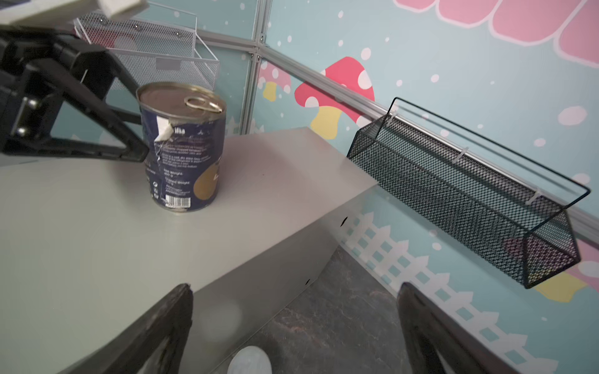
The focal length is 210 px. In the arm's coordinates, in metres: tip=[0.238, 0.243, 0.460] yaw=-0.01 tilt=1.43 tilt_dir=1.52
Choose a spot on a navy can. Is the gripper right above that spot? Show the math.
Navy can: pixel (184, 112)
Spot straight below the gripper: (249, 373)
Gap right in the image ~ -0.097 m
Gap up in the image ~ 0.127 m
Image right, in the arm's axes = (cos(yaw), sin(yaw)) = (cos(-0.01), sin(-0.01)) = (1.000, -0.010)
Image up, in the arm's axes = (-sin(yaw), cos(yaw)) = (0.010, 1.000)
Move = gap right * image right + gap up * image up = -0.097 * (1.000, -0.010) + 0.127 * (0.010, 1.000) = (-0.096, 0.128) m
New position = tip + move = (0.238, 0.243) + (-0.096, 0.128) = (0.142, 0.371) m
Length of the move = sqrt((-0.096)**2 + 0.128**2) = 0.160 m
Lined up (within 0.02 m)? 0.160 >= 0.02, so no
